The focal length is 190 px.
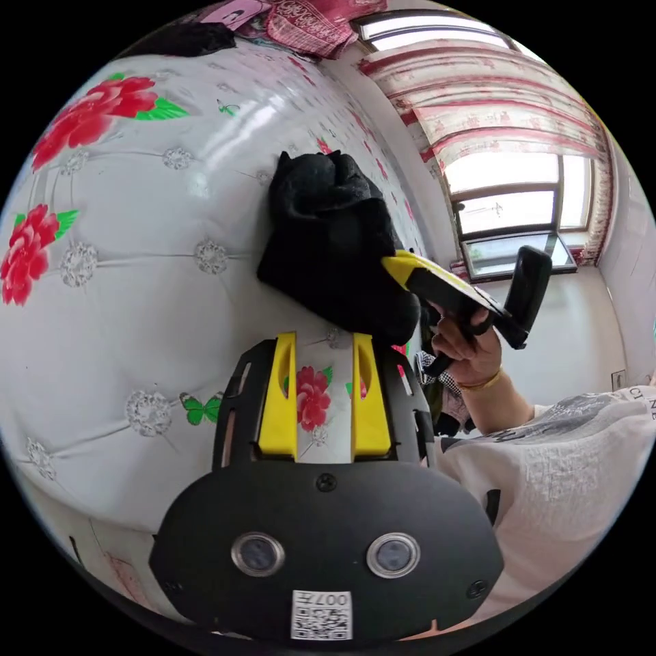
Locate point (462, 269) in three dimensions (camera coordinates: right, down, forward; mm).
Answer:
(1579, -761, 1919)

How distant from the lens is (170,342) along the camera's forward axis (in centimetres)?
11.2

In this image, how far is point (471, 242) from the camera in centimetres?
187.0

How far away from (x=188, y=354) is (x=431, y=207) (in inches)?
85.52

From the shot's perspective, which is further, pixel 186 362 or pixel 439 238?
pixel 439 238

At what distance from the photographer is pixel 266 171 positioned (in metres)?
0.196

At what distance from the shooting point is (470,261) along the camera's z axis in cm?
180.9

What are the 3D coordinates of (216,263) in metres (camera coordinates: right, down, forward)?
(-0.103, -0.062, 0.148)

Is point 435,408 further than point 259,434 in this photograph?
Yes

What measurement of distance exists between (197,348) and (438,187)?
82.84 inches

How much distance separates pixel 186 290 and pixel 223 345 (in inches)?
2.16

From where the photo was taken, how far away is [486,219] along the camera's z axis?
161.3cm

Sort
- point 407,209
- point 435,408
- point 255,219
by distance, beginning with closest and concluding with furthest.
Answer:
point 255,219 < point 435,408 < point 407,209

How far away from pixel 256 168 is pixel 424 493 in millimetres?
322

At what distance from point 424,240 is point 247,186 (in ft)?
6.820

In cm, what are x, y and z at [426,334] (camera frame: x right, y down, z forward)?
(46.6, 0.8, 87.5)

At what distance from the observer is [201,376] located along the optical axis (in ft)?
0.422

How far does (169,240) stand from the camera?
0.366 feet

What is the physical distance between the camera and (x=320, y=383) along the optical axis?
0.244 meters

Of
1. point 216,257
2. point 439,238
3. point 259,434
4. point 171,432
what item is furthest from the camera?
point 439,238

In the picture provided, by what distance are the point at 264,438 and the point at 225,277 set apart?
0.481ft

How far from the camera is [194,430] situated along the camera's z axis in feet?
0.372

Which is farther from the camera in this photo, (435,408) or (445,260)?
(445,260)
